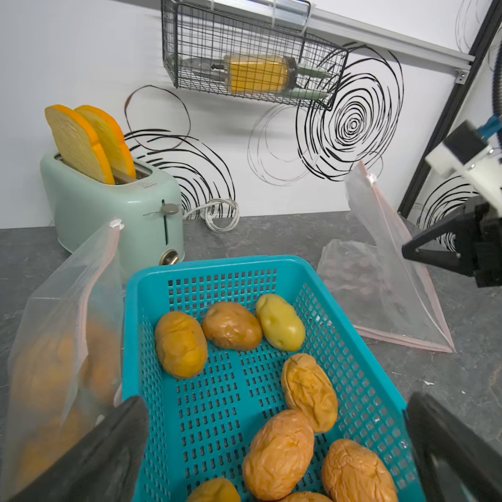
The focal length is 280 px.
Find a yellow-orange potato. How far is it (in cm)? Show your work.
Pixel: (281, 450)
Opposite edges: (252, 441), (307, 469)
Size in the image = sqrt((307 - 252)**2 + (469 - 441)**2) = 62 px
True size ~ 6.0 cm
Distance from the camera = focal length * true size / size in the image = 280 * 6.0 / 62 = 27.1 cm
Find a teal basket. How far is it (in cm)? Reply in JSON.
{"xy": [208, 412], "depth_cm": 34.9}
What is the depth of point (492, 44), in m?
0.73
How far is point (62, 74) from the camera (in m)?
0.47
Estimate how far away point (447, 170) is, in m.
0.29
